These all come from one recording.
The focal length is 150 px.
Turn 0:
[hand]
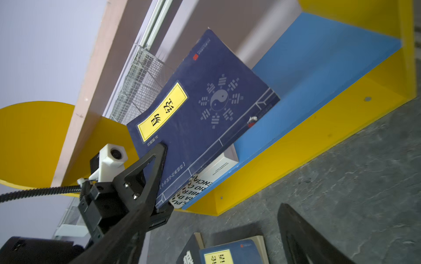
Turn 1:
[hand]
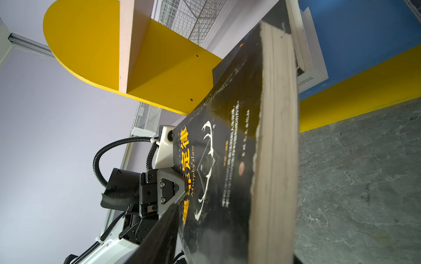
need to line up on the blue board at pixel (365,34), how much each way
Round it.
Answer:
Right 20 centimetres, up 10 centimetres.
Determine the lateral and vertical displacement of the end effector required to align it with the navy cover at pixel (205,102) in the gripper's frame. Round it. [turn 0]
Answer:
Left 1 centimetre, up 3 centimetres.
